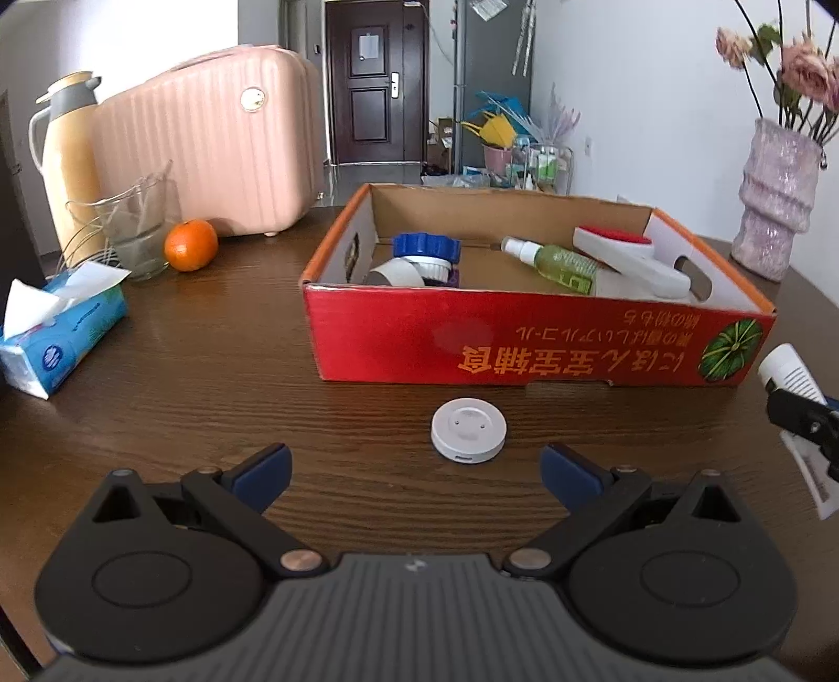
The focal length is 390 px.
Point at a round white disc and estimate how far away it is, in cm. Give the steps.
Position in the image: (468, 429)
Opposite edges: (430, 431), (506, 431)
Apparent size = 506 − 430 = 76 px
Actual size ≈ 4.1 cm
Distance from the camera = focal length × actual size ÷ apparent size = 390 × 4.1 ÷ 76 = 21.0 cm
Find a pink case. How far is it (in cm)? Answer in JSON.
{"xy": [221, 152], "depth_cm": 37.1}
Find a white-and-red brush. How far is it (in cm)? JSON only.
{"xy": [624, 252], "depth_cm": 25.3}
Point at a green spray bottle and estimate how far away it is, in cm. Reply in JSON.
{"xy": [556, 263], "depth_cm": 34.1}
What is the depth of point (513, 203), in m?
0.39
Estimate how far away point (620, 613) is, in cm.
4.2
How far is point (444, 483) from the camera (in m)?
0.19
